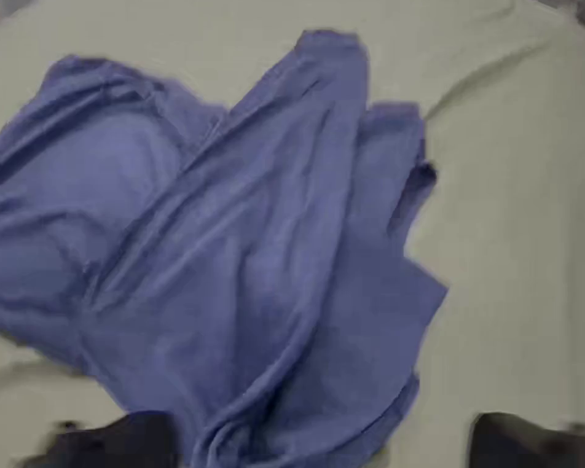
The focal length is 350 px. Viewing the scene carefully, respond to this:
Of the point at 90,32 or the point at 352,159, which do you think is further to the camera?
the point at 90,32

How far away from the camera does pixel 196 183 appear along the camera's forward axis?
27.0 cm

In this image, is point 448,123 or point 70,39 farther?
point 70,39

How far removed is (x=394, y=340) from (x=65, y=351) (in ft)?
0.729

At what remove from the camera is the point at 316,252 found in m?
0.228

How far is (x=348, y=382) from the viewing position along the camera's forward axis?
187mm

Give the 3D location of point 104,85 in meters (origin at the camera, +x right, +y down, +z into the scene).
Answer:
(-0.227, -0.181, 0.362)

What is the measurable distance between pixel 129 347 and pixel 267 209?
5.33 inches

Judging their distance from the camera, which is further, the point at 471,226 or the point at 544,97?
the point at 544,97

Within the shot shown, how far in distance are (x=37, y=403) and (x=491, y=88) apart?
569mm

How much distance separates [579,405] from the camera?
6.49 inches

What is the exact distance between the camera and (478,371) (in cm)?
18.8

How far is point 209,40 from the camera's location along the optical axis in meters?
0.457

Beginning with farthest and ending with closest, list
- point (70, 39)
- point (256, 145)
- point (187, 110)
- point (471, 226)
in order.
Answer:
point (70, 39) > point (187, 110) > point (256, 145) > point (471, 226)

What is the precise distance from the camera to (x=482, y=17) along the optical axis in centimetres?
57.5

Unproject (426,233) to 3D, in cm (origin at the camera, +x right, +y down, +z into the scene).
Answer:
(10.1, -0.2, 25.0)

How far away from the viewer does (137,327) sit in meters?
0.210

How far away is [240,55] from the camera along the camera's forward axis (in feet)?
1.378

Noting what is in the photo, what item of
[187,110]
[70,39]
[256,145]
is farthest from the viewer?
[70,39]

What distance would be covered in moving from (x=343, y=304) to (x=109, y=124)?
0.315 metres

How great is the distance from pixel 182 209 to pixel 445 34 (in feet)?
1.677

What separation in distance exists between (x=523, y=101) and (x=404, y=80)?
0.167m

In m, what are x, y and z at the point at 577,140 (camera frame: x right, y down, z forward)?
(0.352, -0.125, 0.331)
